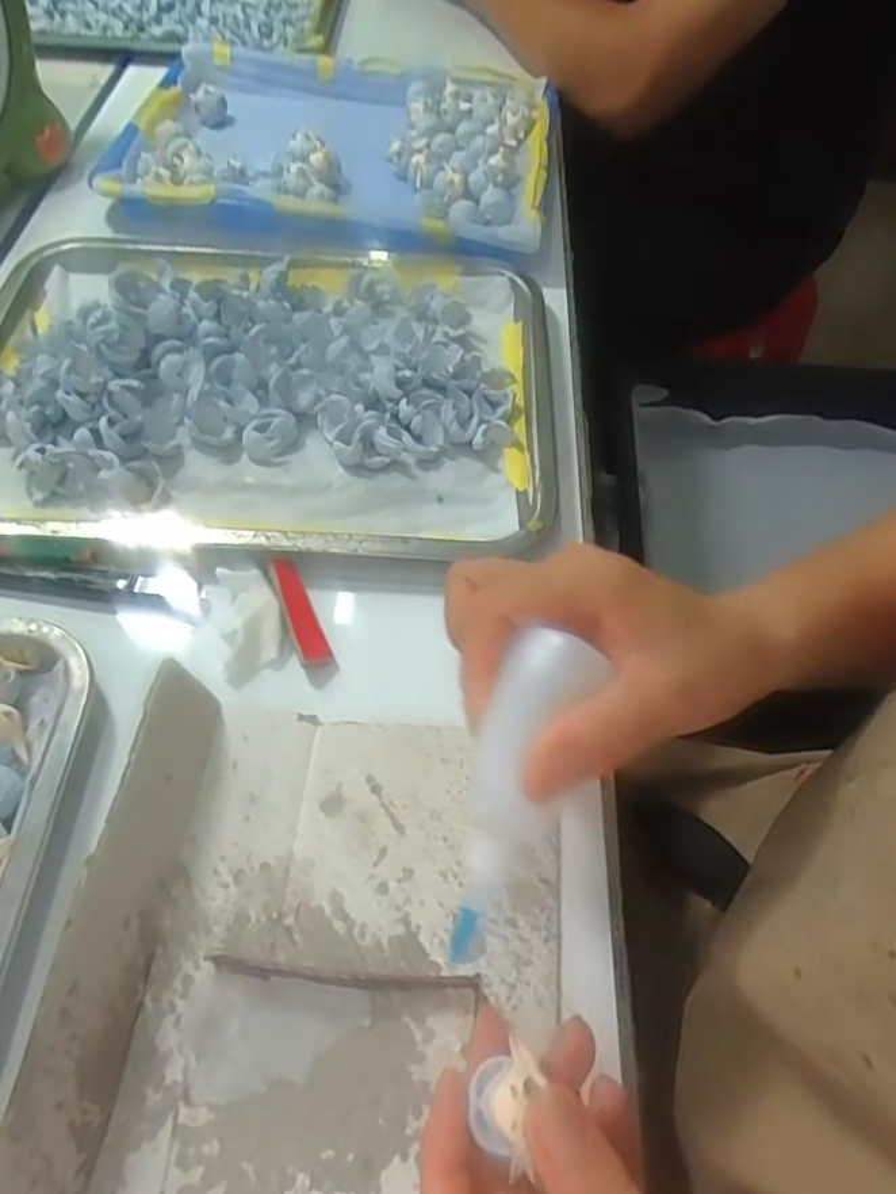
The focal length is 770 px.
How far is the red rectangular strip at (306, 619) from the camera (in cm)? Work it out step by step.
Edges: (275, 558), (321, 668)
True span ≈ 5.9 cm
Apparent span = √((321 - 275)² + (668 - 558)²) = 119 px
Distance = focal length × true span / apparent span = 770 × 5.9 / 119 = 38.2 cm
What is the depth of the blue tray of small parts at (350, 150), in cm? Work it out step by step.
Edges: (122, 130), (549, 176)
True span ≈ 34.2 cm
Apparent span = √((549 - 122)² + (176 - 130)²) = 429 px
Distance = focal length × true span / apparent span = 770 × 34.2 / 429 = 61.4 cm
